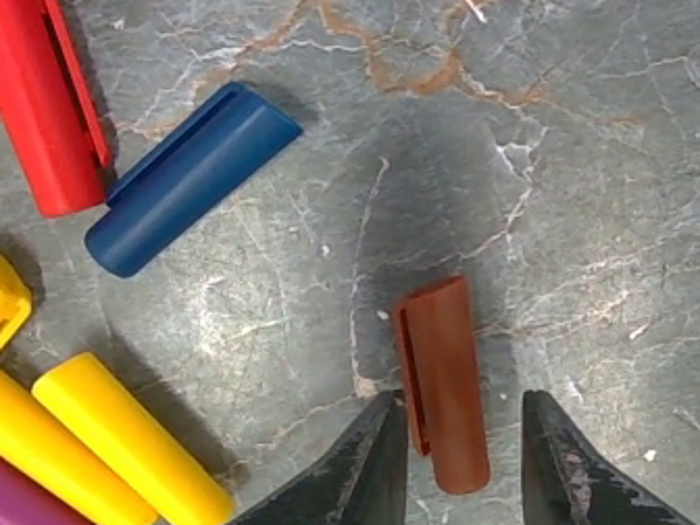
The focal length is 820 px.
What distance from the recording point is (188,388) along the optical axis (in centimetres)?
16.2

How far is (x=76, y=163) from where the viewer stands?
14.5cm

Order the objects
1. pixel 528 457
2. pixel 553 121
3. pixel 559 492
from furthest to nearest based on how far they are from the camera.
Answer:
pixel 553 121 > pixel 528 457 > pixel 559 492

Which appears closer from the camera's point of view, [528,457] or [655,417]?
[528,457]

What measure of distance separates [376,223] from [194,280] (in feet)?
0.116

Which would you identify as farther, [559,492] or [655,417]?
[655,417]

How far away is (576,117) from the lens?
146 millimetres

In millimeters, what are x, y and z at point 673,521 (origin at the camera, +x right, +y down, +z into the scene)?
(35, 28, 83)

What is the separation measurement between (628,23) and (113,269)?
101 millimetres

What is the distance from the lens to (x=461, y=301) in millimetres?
148

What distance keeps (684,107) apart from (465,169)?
0.138 ft

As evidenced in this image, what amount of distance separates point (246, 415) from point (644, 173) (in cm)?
9.0

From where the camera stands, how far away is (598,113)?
5.75 inches

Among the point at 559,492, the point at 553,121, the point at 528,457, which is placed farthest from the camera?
the point at 553,121

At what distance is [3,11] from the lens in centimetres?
13.9

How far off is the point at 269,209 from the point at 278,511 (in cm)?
7.3

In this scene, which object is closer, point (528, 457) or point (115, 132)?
point (528, 457)

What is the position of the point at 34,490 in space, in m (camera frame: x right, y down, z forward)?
(-0.058, 0.043, 0.159)

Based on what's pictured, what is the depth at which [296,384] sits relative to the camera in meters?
0.161

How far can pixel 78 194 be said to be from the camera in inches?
5.72

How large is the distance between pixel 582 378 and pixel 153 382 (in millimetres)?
84

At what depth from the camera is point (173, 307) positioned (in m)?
0.159

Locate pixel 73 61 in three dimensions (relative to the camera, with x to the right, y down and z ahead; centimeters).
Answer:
(-4.5, -3.3, 14.6)
